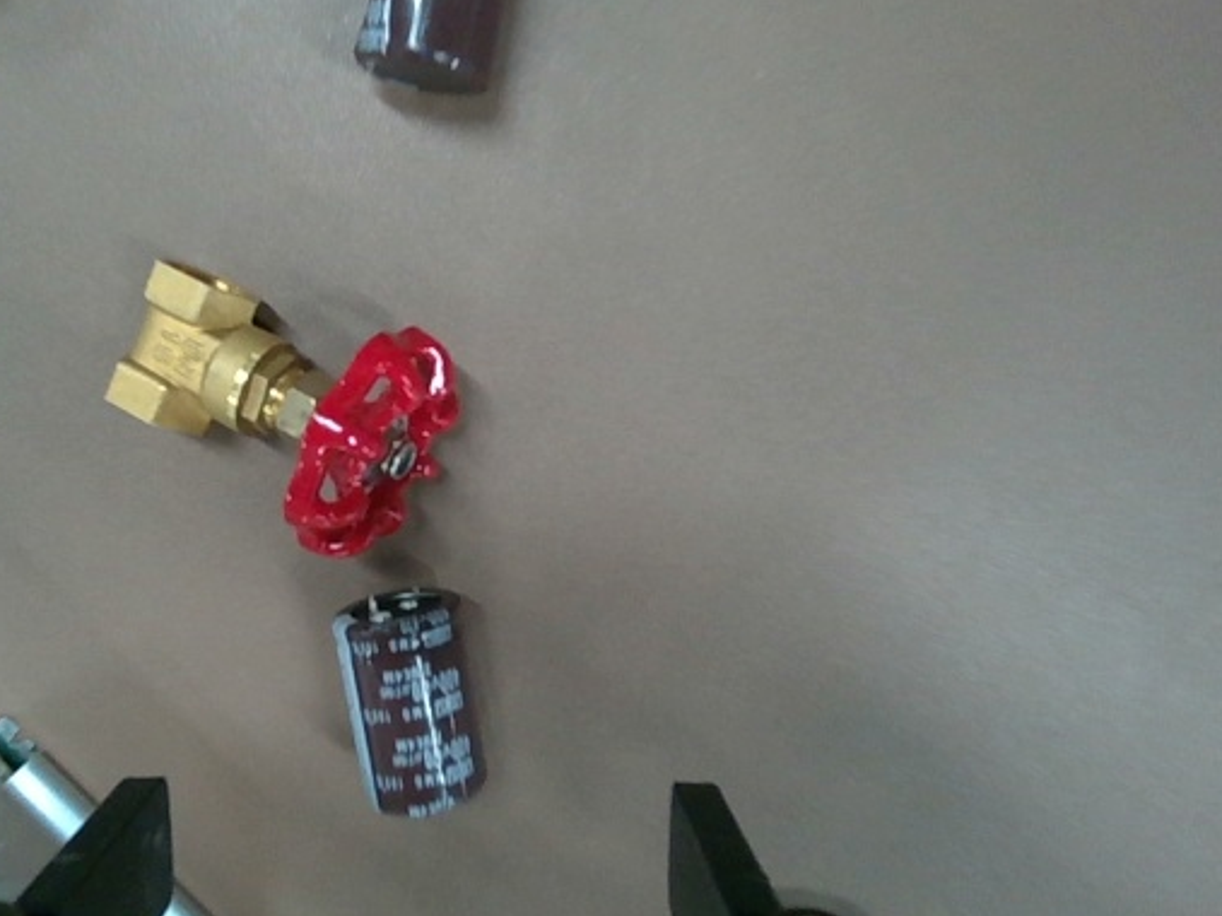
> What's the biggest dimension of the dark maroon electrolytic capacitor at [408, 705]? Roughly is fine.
5 cm
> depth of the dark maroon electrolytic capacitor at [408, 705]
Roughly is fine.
21 cm
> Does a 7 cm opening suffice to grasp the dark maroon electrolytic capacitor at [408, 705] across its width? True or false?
true
